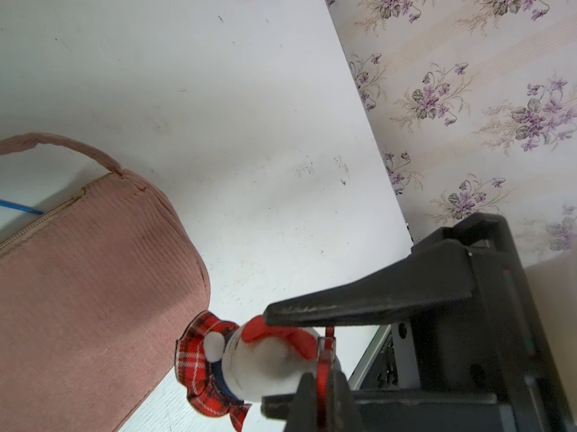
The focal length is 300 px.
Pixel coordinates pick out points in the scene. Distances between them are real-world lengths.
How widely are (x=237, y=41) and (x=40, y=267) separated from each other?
32.7cm

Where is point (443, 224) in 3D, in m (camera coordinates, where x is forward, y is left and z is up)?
(0.704, -0.387, -0.019)

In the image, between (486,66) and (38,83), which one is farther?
(486,66)

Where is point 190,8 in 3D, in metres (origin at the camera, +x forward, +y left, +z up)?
(0.368, 0.111, 0.227)

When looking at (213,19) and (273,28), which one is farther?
(273,28)

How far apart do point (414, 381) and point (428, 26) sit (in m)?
0.66

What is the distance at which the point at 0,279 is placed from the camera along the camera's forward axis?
20.8 cm

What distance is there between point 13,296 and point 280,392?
0.19m

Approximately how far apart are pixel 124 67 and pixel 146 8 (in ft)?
0.24

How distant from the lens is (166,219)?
26.3cm

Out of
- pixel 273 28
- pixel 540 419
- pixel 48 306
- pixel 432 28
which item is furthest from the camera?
pixel 432 28

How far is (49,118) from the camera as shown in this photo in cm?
25.8

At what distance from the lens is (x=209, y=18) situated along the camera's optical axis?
1.264 feet

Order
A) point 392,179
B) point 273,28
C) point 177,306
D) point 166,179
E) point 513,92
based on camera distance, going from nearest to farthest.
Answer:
1. point 177,306
2. point 166,179
3. point 273,28
4. point 513,92
5. point 392,179

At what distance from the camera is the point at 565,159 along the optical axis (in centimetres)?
50.9

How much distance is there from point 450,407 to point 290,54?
0.49 m

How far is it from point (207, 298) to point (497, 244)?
0.767 feet

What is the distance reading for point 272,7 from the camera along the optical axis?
47.4 cm

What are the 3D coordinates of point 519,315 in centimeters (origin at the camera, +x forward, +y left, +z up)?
(10.3, -8.7, -3.5)

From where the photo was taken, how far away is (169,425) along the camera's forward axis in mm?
269

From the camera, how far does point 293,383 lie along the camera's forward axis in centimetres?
12.2

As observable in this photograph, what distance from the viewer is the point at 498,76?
0.53 m
